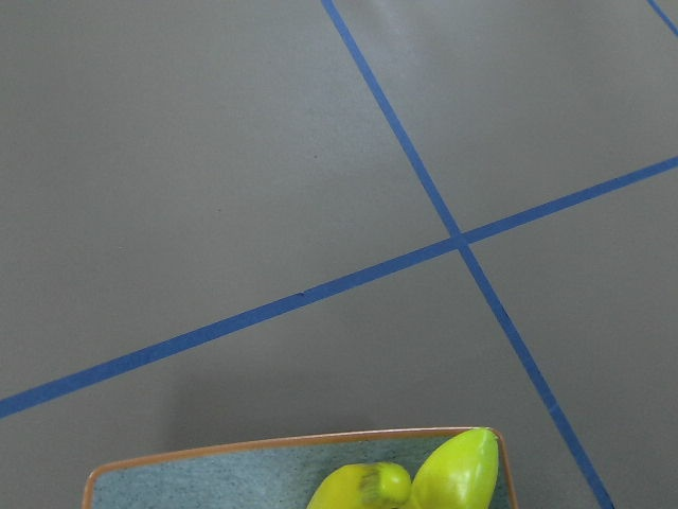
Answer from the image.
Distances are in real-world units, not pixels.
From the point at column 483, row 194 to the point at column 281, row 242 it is 17.7 centimeters.
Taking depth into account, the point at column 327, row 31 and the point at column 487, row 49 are 16.0 centimeters apart.
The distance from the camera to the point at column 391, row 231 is 37.9 centimeters.
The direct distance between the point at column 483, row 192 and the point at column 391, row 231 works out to 9.4 centimeters.
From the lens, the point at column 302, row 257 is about 35.4 centimeters away.
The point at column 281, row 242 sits 35.5 centimeters from the camera.
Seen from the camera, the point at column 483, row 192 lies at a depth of 41.2 centimeters.
